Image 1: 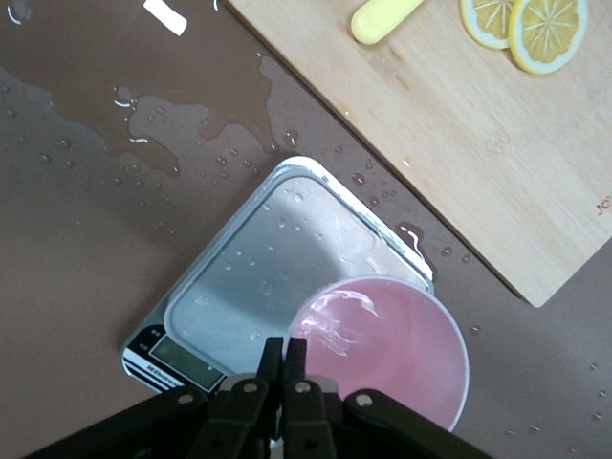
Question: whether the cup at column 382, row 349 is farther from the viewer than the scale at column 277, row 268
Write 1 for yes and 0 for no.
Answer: 0

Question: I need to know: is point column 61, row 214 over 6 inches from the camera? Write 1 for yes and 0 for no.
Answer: 1

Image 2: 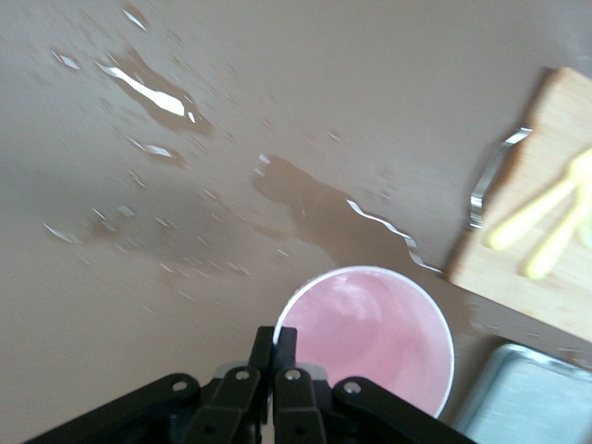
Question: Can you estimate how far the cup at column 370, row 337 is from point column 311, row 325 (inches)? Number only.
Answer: 1.3

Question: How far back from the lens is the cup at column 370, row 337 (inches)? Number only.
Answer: 7.6

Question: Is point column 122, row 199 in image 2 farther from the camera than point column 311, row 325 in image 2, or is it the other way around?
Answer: point column 122, row 199 in image 2

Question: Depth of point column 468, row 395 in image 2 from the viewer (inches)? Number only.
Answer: 16.3

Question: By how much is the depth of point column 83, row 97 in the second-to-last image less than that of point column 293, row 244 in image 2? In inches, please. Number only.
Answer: 4.8

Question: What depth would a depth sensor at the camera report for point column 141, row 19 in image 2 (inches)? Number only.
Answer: 11.8

